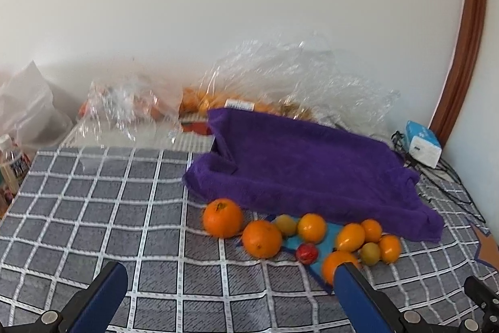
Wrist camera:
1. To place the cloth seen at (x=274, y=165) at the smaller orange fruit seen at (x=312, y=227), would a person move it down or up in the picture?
down
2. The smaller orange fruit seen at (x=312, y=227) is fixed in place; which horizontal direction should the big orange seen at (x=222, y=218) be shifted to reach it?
right
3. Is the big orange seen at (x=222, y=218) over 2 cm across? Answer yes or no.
yes
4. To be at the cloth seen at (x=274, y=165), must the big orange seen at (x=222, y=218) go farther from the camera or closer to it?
farther
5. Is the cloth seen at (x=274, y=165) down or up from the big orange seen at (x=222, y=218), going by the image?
up
